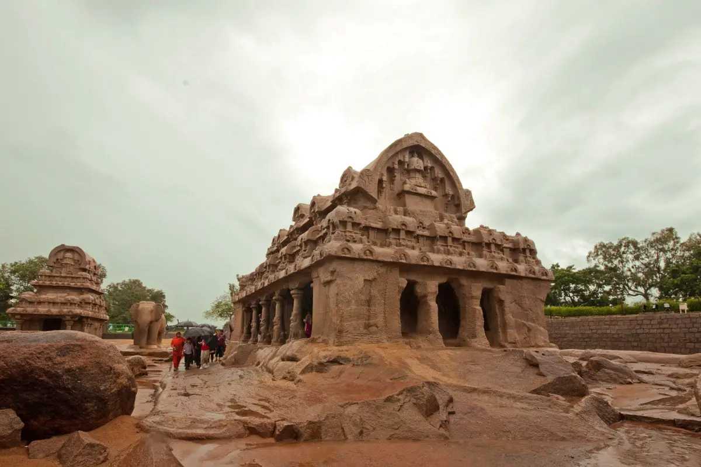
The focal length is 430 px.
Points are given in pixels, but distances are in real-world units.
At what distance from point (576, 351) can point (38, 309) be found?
28.3 metres

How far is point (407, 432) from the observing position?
5281 mm

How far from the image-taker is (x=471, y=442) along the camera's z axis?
5.22m

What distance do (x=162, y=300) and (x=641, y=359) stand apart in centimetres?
6658

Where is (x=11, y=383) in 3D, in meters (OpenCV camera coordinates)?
(-3.68, 1.63, 4.62)

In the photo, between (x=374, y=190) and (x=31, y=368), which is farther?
(x=374, y=190)

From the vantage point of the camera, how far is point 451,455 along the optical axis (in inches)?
184

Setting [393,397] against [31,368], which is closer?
[31,368]

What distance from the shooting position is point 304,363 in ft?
28.1

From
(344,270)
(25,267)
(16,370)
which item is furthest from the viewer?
(25,267)

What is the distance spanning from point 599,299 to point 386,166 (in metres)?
43.2

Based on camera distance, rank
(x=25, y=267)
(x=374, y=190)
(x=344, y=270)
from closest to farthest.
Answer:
(x=344, y=270)
(x=374, y=190)
(x=25, y=267)

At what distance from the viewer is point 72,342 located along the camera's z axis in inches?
197

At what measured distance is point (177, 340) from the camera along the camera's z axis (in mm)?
13414

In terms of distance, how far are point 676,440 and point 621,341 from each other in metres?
21.0

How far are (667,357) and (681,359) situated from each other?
2.51 ft

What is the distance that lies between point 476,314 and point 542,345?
2360mm

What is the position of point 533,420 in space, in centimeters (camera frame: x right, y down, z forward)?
(245, 251, 572)

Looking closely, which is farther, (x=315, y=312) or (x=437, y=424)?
(x=315, y=312)

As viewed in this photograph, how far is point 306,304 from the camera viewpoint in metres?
15.4

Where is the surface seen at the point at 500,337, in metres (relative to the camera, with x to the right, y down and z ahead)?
(4.27, 2.95, 12.10)

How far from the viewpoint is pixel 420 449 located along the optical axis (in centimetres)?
482

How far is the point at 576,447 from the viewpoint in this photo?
508 cm
